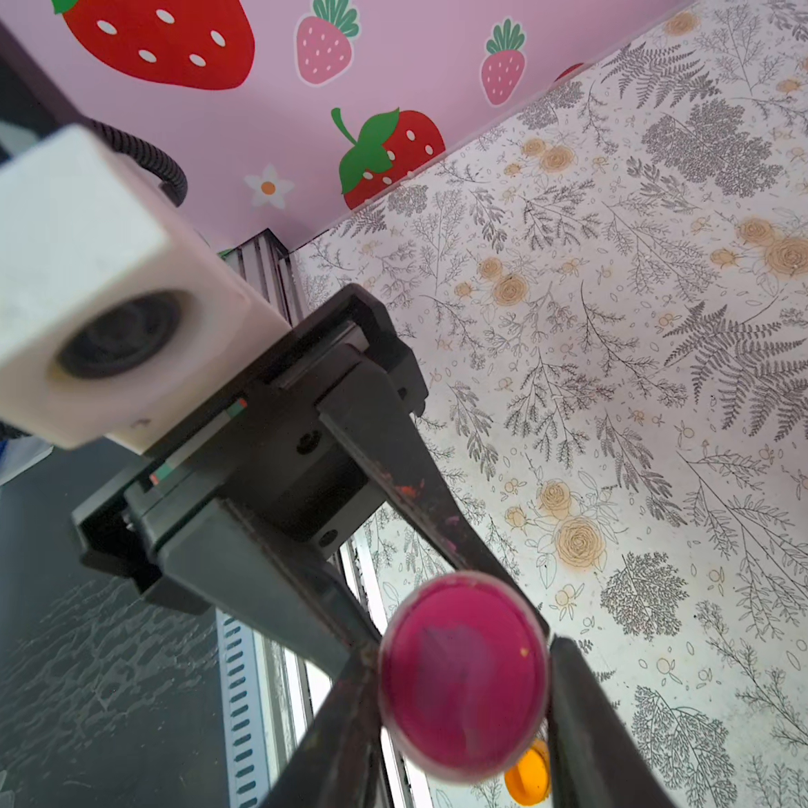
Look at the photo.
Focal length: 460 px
* **lens-to-lid at pixel <462, 665> distance:** 8.5 centimetres.
* **object width the lid at pixel <462, 665>:** 3.1 centimetres.
